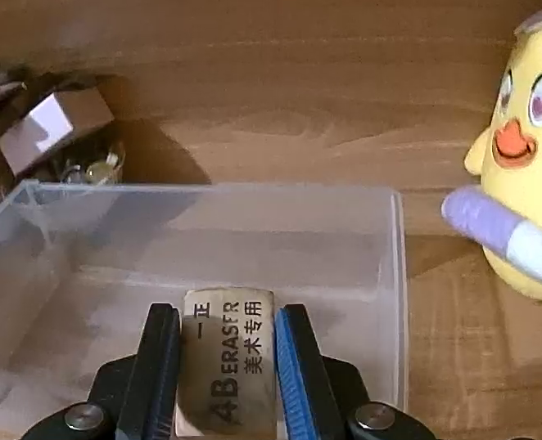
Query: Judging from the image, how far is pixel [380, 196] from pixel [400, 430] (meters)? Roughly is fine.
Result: 0.23 m
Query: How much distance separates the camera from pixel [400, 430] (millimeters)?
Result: 73 mm
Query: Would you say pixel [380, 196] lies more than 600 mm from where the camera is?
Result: No
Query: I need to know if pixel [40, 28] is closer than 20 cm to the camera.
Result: No
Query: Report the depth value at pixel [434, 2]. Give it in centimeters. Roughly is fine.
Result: 33 cm
